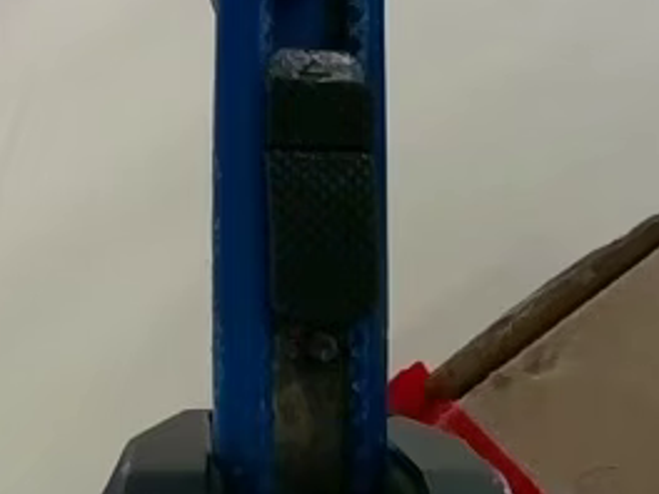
[request] Guess how far pixel column 245, row 392 is from the lens.
1) 0.039 m
2) 0.142 m
3) 0.074 m
4) 0.273 m
[reply] 3
[request] From the viewpoint of this shot, is pixel column 300, row 145 under 0.1 m away?
1) Yes
2) No
[reply] 1
[request] Pixel column 592, row 382 vs pixel column 330, row 11, which is nearer the lens?
1) pixel column 330, row 11
2) pixel column 592, row 382
[reply] 1
[request] Depth estimate for pixel column 370, row 118, please.
1) 0.153 m
2) 0.080 m
3) 0.042 m
[reply] 2
